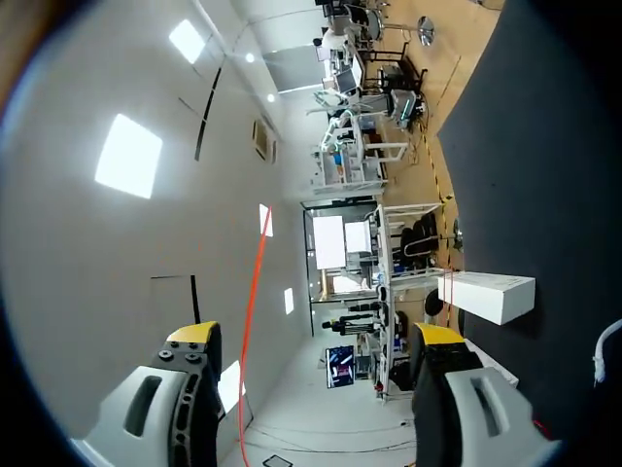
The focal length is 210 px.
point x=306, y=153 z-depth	500.3 centimeters
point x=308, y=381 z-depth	339.1 centimeters
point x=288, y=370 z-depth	391.8 centimeters
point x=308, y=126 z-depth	507.4 centimeters
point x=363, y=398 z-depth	261.6 centimeters
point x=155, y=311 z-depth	121.9 centimeters
